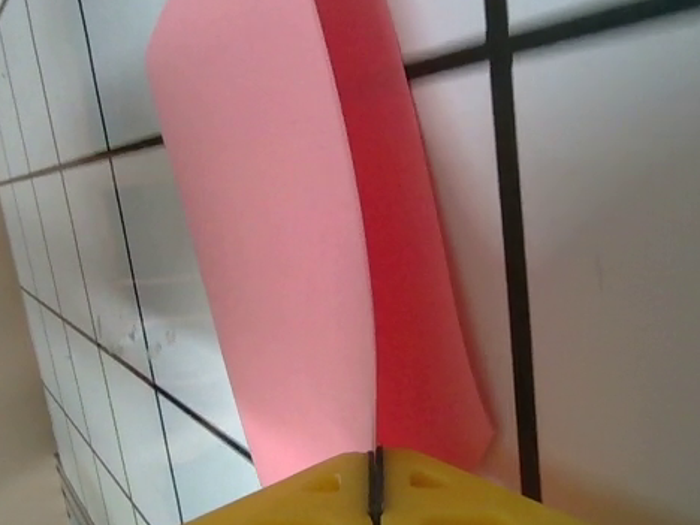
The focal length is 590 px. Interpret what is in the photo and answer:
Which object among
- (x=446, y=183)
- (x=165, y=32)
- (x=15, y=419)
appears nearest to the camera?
(x=446, y=183)

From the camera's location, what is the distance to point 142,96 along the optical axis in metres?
0.193

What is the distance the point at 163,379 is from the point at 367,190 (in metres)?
0.170

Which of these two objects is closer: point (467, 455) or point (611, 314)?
point (611, 314)

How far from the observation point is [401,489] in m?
0.075

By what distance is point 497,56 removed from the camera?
8.0 centimetres

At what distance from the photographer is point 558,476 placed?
0.086 meters

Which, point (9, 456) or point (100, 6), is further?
point (9, 456)

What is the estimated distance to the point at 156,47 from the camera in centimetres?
16.9

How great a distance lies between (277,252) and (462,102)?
63mm

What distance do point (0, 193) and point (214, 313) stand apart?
482 mm

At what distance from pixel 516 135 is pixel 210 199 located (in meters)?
0.101

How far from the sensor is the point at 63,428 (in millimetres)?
547

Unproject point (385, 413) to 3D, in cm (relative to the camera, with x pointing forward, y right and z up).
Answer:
(11.4, 0.7, -2.9)

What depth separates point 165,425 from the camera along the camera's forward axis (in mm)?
257

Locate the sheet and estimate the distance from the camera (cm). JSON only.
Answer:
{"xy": [277, 199], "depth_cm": 13.0}

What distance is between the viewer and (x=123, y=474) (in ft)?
1.179

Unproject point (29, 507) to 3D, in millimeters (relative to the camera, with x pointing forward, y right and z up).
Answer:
(639, -346, -265)
